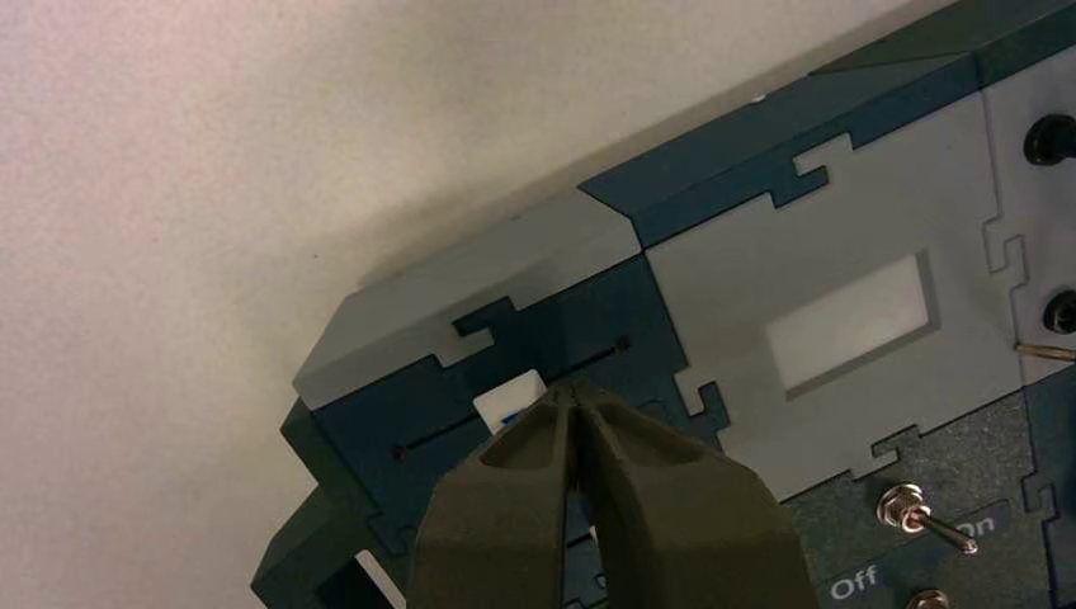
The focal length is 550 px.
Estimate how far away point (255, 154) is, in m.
0.20
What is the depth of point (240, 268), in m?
0.22
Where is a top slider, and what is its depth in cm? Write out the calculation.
Position in the image: (510, 399)
Edges: (481, 418), (543, 378)
Size in the image = √((543 - 481)² + (418 - 378)²) = 74 px
Real size ≈ 2.0 cm
Distance = focal length · real size / size in the image = 550 · 2.0 / 74 = 14.9 cm
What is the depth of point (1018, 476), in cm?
18.8
